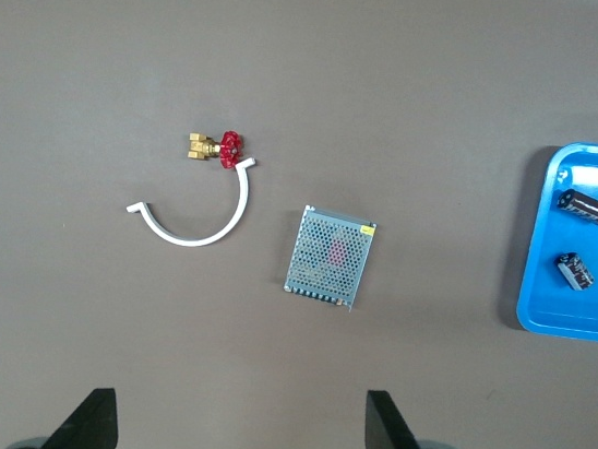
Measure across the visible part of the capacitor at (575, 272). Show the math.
True span ≈ 5.6 cm
Edges: (563, 254), (586, 289)
Span in the image = √((586 - 563)² + (289 - 254)²) = 42 px
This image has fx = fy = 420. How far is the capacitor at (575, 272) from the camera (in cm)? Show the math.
Depth = focal length · true span / span in the image = 420 · 5.6 / 42 = 56.0 cm
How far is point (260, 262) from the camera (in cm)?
63.6
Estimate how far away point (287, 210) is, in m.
0.62
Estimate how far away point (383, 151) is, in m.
0.60
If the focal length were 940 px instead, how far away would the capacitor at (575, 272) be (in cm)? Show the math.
Depth = focal length · true span / span in the image = 940 · 5.6 / 42 = 125.3 cm
